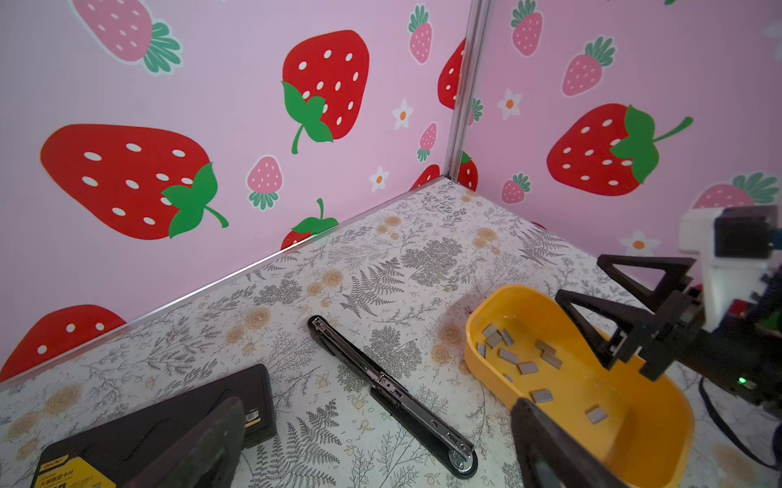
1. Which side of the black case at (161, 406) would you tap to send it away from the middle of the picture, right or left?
right
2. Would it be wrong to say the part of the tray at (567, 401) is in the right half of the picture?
no
